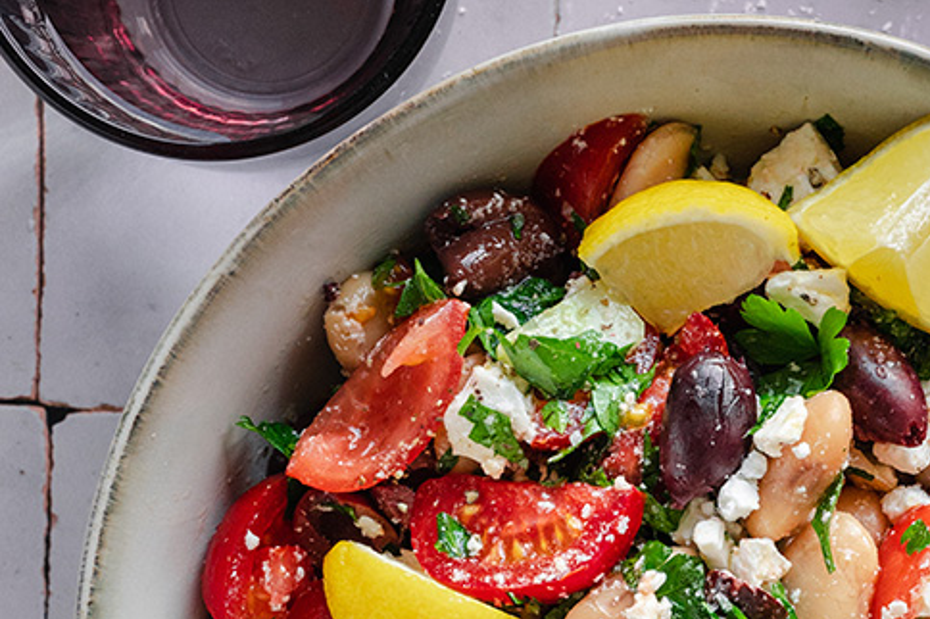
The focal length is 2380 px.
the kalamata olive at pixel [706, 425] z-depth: 38.2 centimeters
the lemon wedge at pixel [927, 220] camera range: 39.5 centimeters
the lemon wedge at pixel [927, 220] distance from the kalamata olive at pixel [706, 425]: 5.3 centimeters
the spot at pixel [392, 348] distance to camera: 40.0 centimeters
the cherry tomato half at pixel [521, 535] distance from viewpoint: 39.0 centimeters
